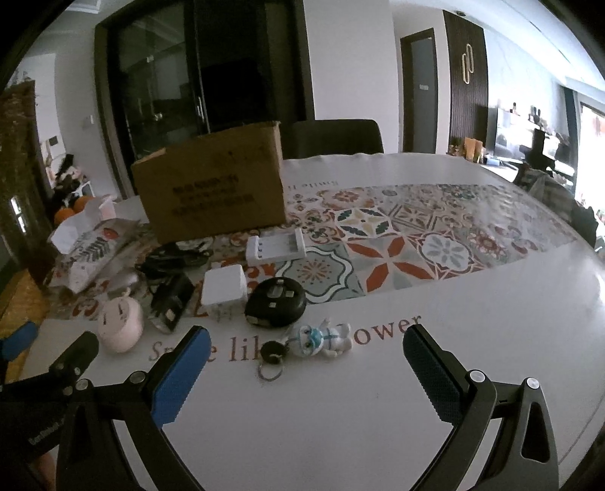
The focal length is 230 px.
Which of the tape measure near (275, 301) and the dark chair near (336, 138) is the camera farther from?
dark chair
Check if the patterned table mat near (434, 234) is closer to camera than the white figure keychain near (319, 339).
No.
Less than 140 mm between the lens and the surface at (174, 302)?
No.
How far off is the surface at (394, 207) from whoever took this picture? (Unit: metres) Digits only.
0.38
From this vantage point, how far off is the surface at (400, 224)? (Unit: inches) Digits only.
13
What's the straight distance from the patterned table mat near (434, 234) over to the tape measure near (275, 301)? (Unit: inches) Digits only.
10
